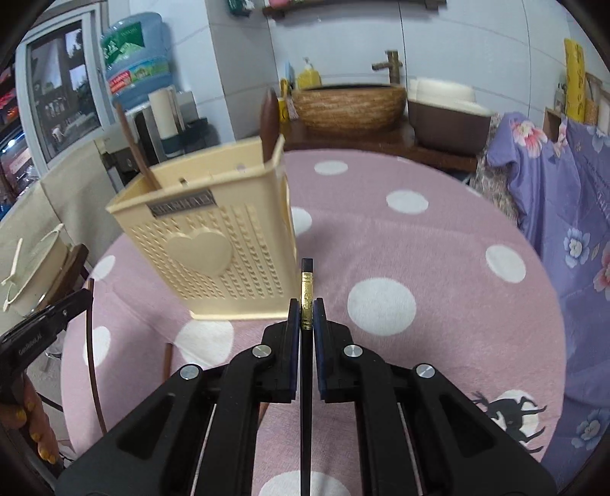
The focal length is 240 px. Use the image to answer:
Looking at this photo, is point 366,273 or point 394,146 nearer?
point 366,273

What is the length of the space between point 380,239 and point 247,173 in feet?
0.699

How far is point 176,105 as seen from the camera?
55.7 centimetres

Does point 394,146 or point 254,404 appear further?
point 394,146

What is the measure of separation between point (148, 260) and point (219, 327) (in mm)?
101

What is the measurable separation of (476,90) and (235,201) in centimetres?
107.0

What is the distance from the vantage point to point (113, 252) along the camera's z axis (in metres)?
0.366

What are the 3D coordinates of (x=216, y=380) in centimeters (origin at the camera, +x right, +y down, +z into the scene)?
(-2.9, 4.3, 6.3)

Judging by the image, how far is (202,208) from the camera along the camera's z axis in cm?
13.6

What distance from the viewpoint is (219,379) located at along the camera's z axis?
0.207 feet

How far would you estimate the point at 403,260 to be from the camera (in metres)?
0.259

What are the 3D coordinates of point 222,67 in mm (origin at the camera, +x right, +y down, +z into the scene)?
(-292, -625, 605)

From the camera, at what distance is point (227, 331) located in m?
0.219

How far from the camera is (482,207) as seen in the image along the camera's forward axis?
30.9cm

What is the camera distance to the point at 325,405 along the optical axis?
0.511 ft

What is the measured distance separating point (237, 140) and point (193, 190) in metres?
0.779

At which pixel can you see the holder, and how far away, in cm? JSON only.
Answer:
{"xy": [214, 244], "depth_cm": 15.6}

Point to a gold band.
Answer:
[305,275]

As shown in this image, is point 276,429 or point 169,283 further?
point 169,283
